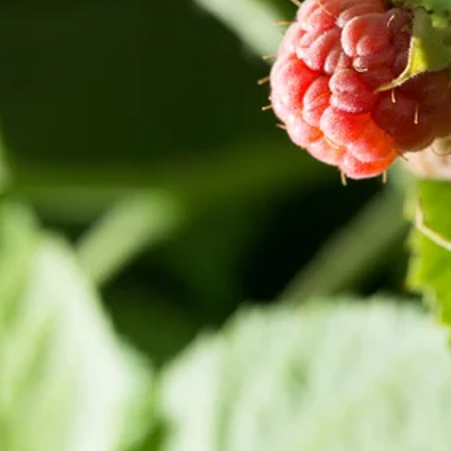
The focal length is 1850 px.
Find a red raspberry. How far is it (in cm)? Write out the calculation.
Pixel: (351, 80)
Opposite edges: (301, 5), (410, 151)
Size in the image = sqrt((410 - 301)^2 + (151 - 5)^2) = 182 px
True size ≈ 1.5 cm
Depth = focal length * true size / size in the image = 1850 * 1.5 / 182 = 15.2 cm
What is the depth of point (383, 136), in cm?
14.7
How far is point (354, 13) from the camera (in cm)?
14.9
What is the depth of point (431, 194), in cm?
18.2
